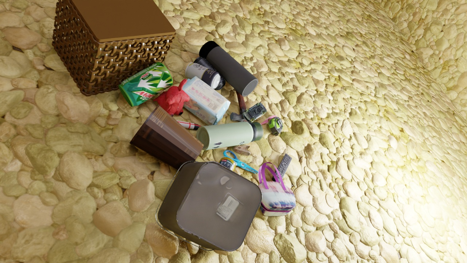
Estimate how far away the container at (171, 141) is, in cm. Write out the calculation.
Opposite edges: (144, 121), (195, 160)
True span across the line of sight ≈ 17.9 cm
Span in the image = √((195 - 144)² + (160 - 121)²) = 64 px
Focal length ≈ 330 px
Depth = focal length · true span / span in the image = 330 · 17.9 / 64 = 92.3 cm
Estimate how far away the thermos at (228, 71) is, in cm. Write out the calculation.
Opposite edges: (203, 45), (252, 91)
True span across the line of sight ≈ 25.3 cm
Span in the image = √((252 - 203)² + (91 - 45)²) = 67 px
Depth = focal length · true span / span in the image = 330 · 25.3 / 67 = 124.6 cm
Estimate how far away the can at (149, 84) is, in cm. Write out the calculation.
Opposite edges: (123, 97), (169, 71)
True span across the line of sight ≈ 15.7 cm
Span in the image = √((169 - 123)² + (97 - 71)²) = 53 px
Depth = focal length · true span / span in the image = 330 · 15.7 / 53 = 97.8 cm
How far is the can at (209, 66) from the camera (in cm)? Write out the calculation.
Opposite edges: (197, 57), (222, 88)
True span across the line of sight ≈ 14.6 cm
Span in the image = √((222 - 197)² + (88 - 57)²) = 40 px
Depth = focal length · true span / span in the image = 330 · 14.6 / 40 = 120.5 cm
